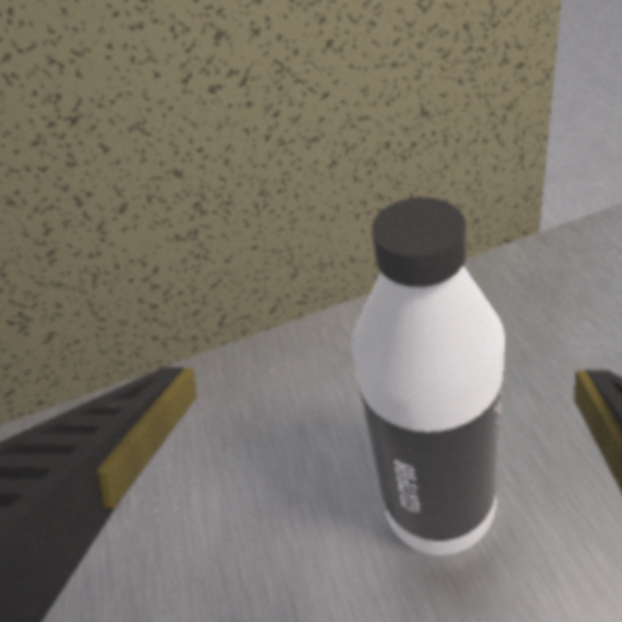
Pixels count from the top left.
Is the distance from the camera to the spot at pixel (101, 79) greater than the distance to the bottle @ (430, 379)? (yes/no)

Yes.

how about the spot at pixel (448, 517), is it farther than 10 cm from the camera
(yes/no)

Yes.

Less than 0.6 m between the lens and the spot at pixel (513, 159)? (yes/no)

No.

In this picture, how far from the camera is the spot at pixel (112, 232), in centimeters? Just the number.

73.1

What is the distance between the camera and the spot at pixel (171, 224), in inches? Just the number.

29.3

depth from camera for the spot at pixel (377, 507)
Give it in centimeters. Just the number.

30.6

